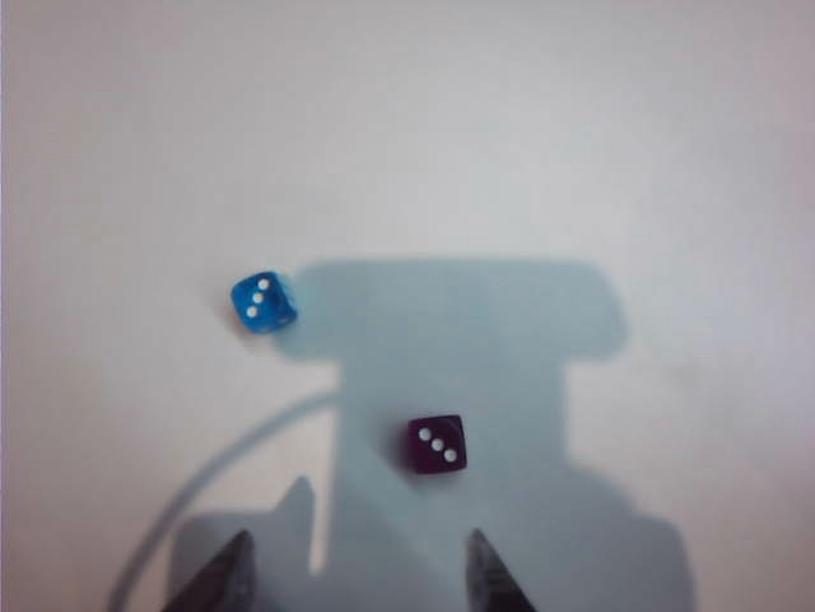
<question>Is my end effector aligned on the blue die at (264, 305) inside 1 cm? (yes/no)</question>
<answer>no</answer>
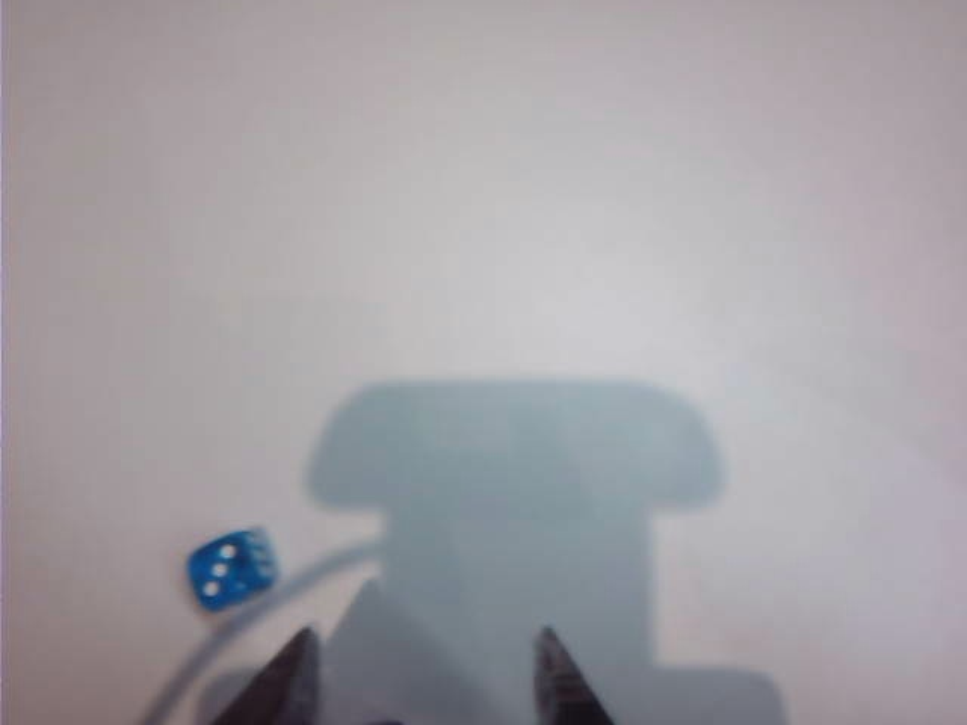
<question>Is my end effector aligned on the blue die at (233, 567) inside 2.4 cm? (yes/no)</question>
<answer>no</answer>
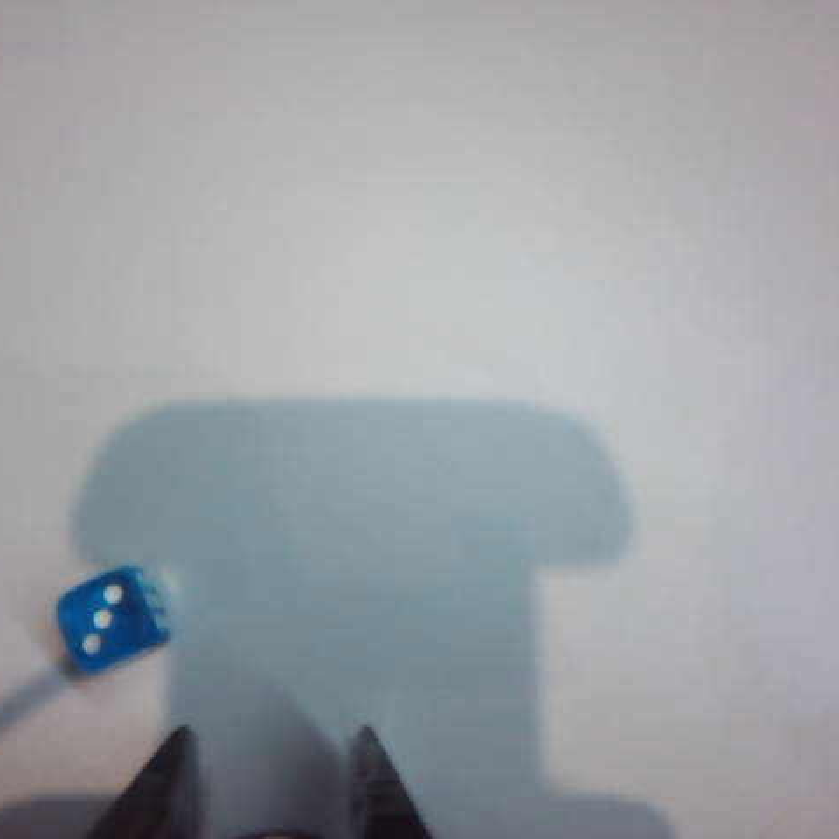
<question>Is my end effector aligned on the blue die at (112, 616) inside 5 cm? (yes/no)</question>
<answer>yes</answer>
